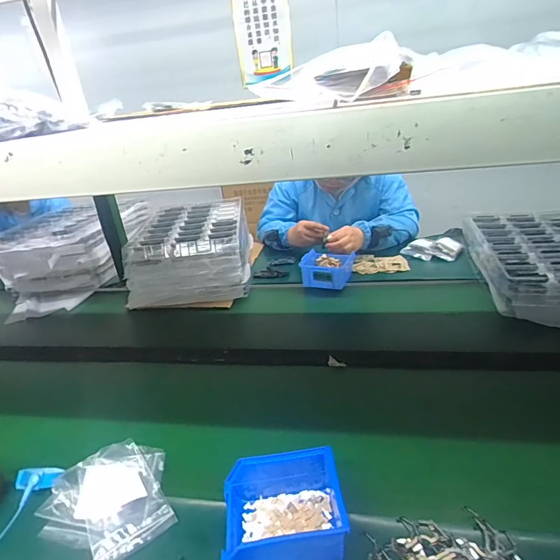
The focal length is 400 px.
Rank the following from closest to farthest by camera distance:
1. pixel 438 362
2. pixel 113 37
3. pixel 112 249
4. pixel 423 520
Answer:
pixel 423 520 < pixel 438 362 < pixel 112 249 < pixel 113 37

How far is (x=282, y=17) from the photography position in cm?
190.2

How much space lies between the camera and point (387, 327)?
88.1 cm

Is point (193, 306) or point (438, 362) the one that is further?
point (193, 306)

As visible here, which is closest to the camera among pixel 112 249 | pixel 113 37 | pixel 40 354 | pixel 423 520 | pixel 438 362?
pixel 423 520

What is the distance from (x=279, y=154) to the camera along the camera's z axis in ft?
1.029

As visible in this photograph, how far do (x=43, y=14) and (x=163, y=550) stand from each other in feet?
3.521

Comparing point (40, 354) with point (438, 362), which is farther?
point (40, 354)

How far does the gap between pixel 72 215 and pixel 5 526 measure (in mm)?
1042

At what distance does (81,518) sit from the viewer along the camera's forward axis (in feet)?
1.670

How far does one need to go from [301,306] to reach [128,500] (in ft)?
1.932

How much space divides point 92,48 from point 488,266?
2.013 meters

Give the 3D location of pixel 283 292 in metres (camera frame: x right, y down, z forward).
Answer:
(0.010, 0.034, 1.070)

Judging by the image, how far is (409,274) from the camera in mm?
1054

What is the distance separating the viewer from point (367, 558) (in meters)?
0.447

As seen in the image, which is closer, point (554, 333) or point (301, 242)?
point (554, 333)

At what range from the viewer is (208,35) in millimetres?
1957

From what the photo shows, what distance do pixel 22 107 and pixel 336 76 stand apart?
1.107ft

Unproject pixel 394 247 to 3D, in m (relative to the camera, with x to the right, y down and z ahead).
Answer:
(0.345, -0.099, 1.209)

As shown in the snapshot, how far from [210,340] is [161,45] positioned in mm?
1613

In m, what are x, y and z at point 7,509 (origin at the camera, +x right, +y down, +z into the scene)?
(-0.365, 0.307, 0.537)

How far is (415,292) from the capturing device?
38.79 inches

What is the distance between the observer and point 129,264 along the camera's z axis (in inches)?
38.38
